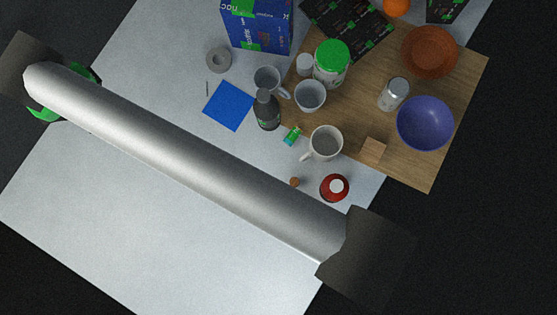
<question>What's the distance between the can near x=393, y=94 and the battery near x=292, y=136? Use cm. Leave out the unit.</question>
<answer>26.4</answer>
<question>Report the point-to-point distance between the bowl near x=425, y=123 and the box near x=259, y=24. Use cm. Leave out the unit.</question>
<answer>47.9</answer>
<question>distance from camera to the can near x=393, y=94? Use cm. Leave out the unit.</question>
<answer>104.2</answer>
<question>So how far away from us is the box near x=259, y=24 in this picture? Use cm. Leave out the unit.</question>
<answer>104.0</answer>
